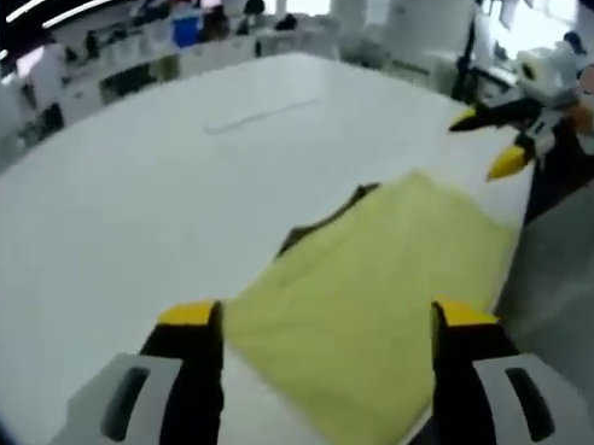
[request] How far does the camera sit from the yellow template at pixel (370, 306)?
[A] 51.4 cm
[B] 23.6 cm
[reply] B
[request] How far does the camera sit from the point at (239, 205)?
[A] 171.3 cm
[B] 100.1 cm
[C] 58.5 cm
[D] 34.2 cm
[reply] D
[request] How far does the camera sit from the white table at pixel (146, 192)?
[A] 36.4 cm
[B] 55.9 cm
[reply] A
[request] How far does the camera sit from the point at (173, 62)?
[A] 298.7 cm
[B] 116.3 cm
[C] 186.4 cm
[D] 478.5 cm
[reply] C
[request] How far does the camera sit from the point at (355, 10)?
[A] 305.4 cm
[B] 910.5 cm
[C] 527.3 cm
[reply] A
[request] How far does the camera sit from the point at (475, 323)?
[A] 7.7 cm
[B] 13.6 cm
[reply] A
